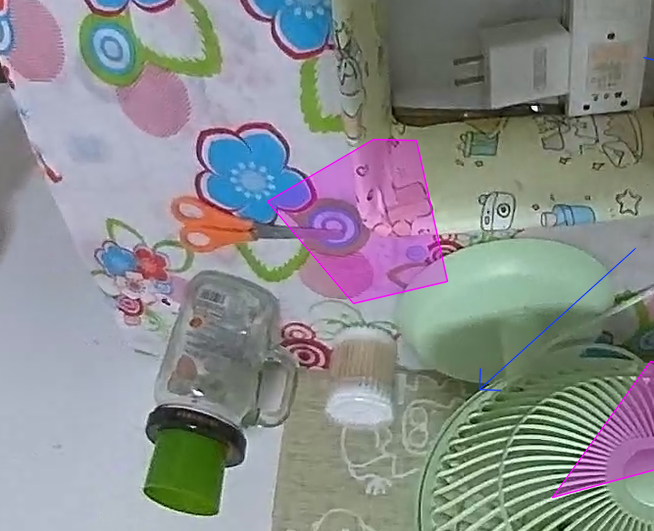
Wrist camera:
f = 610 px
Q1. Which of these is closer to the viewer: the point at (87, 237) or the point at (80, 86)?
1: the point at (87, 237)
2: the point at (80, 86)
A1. 2

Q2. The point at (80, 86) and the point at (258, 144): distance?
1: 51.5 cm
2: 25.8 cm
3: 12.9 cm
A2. 3

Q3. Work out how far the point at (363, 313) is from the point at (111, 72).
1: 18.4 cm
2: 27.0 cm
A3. 2

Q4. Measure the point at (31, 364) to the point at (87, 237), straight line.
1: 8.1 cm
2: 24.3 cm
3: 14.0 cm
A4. 2

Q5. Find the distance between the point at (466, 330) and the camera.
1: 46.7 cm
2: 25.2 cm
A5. 1

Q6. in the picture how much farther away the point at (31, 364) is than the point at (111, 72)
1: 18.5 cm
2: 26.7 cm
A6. 2

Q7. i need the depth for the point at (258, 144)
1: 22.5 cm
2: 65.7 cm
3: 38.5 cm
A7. 3

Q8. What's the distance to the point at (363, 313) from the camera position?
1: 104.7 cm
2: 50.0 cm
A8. 2

